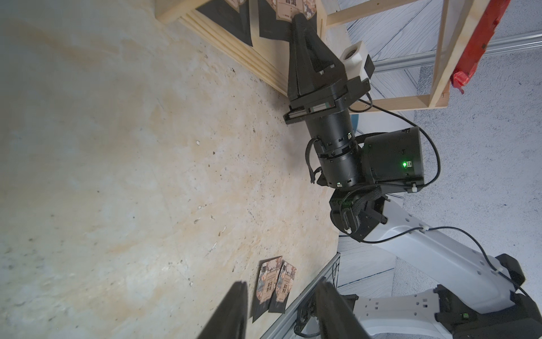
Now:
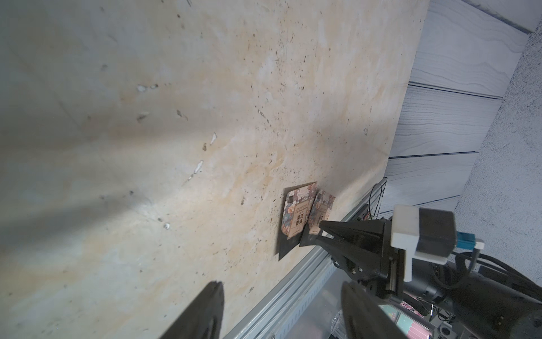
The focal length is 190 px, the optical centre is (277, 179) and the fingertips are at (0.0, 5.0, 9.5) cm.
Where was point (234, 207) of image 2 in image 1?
[228, 273]
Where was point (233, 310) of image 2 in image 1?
out of view
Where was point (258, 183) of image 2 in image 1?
[244, 256]
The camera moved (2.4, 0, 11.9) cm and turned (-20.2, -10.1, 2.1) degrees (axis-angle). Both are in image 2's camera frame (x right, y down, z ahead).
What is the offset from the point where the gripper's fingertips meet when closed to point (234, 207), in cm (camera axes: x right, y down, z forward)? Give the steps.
Same point in image 1: (228, 273)
Lens distortion: small
Without the rotation = (228, 273) rotated by (20.2, 10.1, -2.1) degrees = (268, 199)
Parallax in x = 268 − 234 = 34 px
Pixels from centre = 268 − 277 = -9 px
Depth = (focal length × move right − pixels from centre × move ahead) / parallax = (190 × 2.4 − (-9) × 11.9) / 34 = (456 − (-107.1)) / 34 = 563.1 / 34 = 16.6 cm
Right of the camera ≈ -3.7 cm
Down from the camera ≈ 2.3 cm
Offset = (right, down, depth) − fingertips = (-3.7, 2.3, 16.6) − (0.0, 5.0, 9.5) = (-3.7, -2.7, 7.1) cm
Would the fingertips close on that exact spot? no
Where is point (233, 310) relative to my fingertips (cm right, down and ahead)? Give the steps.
Same point in image 1: out of view, so can't triangulate
Estimated depth ≈ 21.2 cm
Right of the camera ≈ -4.9 cm
Down from the camera ≈ 13.6 cm
Offset = (right, down, depth) − fingertips = (-4.9, 13.6, 21.2) − (0.0, 5.0, 9.5) = (-4.9, 8.6, 11.7) cm
Would the fingertips close on that exact spot? no
